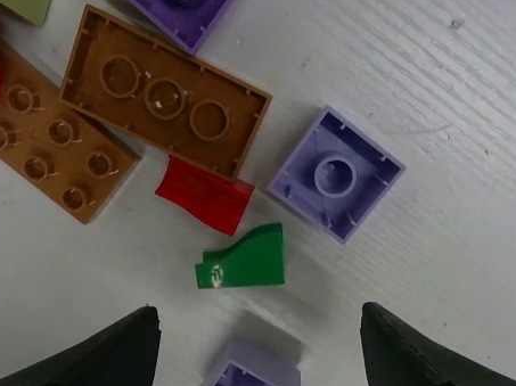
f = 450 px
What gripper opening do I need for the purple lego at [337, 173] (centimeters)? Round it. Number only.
3

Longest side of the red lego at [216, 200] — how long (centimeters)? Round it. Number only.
3

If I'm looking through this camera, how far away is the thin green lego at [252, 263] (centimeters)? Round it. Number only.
16

